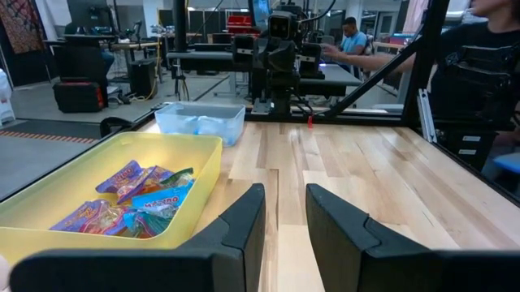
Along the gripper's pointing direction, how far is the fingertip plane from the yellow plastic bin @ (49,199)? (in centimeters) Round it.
18 centimeters.
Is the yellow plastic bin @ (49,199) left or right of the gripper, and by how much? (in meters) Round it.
Left: 0.27 meters.
